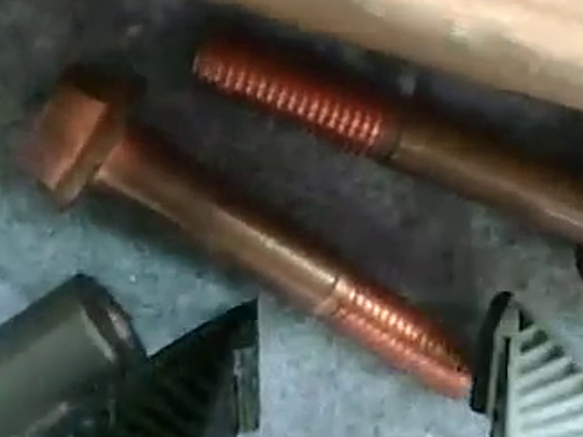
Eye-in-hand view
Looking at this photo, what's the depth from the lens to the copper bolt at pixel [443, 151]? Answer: It's roughly 4.4 in from the lens.
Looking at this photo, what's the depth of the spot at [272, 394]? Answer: It's roughly 4.9 in from the lens.
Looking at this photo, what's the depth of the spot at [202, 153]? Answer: It's roughly 4.5 in from the lens.
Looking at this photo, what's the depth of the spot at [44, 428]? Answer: It's roughly 4.2 in from the lens.
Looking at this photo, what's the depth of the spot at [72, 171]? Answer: It's roughly 4.0 in from the lens.
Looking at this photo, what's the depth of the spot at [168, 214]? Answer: It's roughly 4.2 in from the lens.
